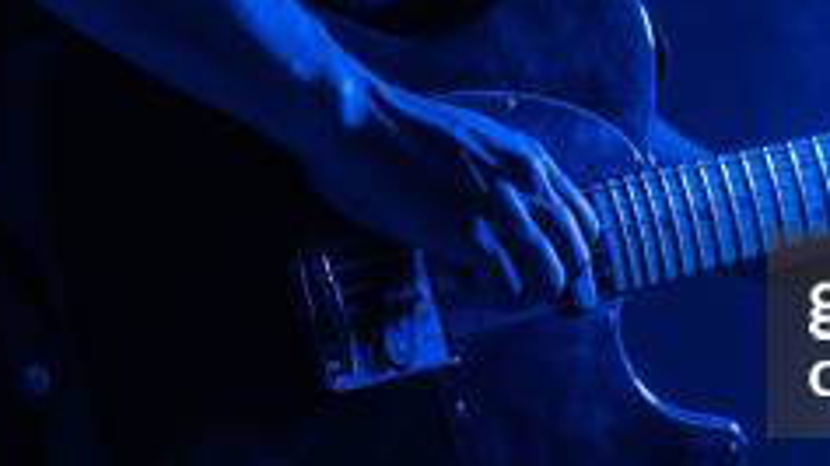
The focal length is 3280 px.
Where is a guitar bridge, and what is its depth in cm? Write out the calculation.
Pixel: (372, 317)
Opposite edges: (302, 257), (432, 369)
Apparent size = sqrt((432 - 302)**2 + (369 - 257)**2) = 172 px
Physical size ~ 10.5 cm
Depth = focal length * physical size / apparent size = 3280 * 10.5 / 172 = 200.2 cm
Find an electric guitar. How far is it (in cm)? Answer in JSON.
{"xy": [443, 401], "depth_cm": 204.6}
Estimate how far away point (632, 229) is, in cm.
218.1
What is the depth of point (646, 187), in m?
2.200
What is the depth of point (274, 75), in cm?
188.6
